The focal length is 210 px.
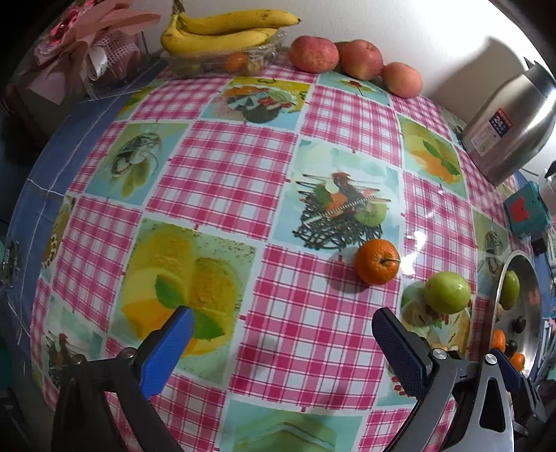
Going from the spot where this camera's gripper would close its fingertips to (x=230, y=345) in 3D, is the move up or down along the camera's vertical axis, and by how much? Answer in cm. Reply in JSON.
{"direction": "down", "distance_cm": 4.2}

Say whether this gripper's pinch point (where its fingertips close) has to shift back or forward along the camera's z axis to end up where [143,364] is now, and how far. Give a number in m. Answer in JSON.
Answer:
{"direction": "back", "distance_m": 0.073}

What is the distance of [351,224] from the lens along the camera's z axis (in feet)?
0.597

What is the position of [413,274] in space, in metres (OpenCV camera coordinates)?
(0.123, 0.028, 0.172)

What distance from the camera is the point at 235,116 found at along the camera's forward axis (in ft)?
0.693

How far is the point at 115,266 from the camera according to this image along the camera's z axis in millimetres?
156

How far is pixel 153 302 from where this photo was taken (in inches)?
5.93

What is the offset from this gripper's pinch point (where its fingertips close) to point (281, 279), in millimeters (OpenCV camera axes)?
(0, -8, 34)

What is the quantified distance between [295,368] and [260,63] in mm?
375

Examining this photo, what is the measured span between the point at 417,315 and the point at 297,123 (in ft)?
0.770

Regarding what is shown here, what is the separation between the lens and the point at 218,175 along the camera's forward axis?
0.189m

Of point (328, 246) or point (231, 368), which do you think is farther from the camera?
point (328, 246)

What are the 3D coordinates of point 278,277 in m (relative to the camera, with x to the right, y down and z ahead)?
(-0.002, 0.026, 0.165)

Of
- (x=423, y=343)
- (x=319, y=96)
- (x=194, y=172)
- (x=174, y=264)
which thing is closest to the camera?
(x=423, y=343)

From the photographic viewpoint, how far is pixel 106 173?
184mm

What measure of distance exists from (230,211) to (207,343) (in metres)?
0.111

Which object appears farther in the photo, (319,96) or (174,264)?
(319,96)

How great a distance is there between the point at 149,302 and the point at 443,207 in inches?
12.60

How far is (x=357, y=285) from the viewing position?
0.167 meters

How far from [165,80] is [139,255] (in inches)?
12.19

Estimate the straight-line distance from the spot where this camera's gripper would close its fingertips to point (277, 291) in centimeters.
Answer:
3.1

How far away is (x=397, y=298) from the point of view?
165mm

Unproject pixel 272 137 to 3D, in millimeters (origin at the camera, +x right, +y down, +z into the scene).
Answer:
(-10, -113, 204)

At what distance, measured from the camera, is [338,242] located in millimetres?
176

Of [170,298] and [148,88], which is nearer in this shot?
[170,298]

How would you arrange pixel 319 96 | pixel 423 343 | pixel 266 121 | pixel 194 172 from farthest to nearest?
pixel 319 96
pixel 266 121
pixel 194 172
pixel 423 343

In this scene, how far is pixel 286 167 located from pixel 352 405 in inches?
8.80
